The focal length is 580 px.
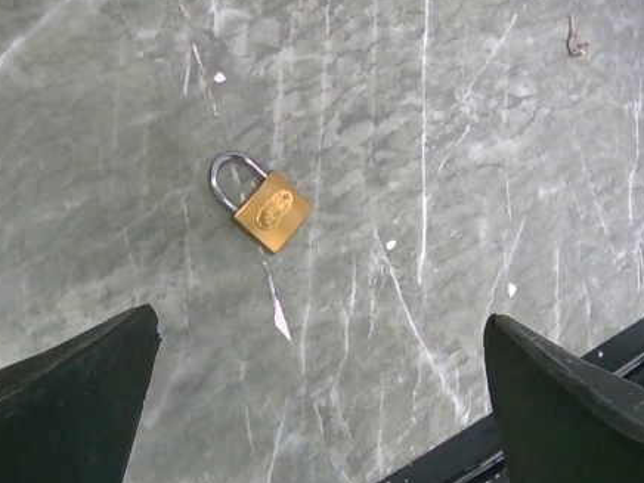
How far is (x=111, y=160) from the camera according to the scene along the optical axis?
29.5 centimetres

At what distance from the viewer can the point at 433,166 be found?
1.273 feet

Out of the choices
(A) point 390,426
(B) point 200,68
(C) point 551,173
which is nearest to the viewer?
(B) point 200,68

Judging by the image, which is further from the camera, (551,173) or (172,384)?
(551,173)

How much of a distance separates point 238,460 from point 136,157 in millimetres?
169

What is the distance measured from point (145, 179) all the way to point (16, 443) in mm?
228

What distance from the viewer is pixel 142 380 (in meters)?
0.142

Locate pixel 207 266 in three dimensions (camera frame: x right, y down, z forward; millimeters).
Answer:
(-61, 14, 312)

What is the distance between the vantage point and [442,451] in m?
0.373

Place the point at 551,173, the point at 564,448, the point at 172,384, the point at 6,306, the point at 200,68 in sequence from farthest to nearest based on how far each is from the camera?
the point at 551,173, the point at 200,68, the point at 172,384, the point at 6,306, the point at 564,448

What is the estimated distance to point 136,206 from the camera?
0.299 m

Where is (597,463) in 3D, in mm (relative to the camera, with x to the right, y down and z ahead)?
(40, 32, 81)

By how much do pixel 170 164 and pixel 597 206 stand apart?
33.9 cm

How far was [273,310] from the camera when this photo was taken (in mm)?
327

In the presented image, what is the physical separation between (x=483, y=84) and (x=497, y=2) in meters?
0.068

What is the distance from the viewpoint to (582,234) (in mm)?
449

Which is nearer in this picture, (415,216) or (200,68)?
(200,68)

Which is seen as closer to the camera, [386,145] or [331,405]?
[331,405]

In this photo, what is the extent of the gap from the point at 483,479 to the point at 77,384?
0.346 metres

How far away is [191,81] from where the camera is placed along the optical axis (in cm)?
31.8

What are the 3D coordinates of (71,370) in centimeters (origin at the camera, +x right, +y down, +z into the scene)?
(-4.5, 2.3, 10.5)

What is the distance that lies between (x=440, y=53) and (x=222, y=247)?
0.680 ft

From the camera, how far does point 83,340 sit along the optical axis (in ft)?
0.390
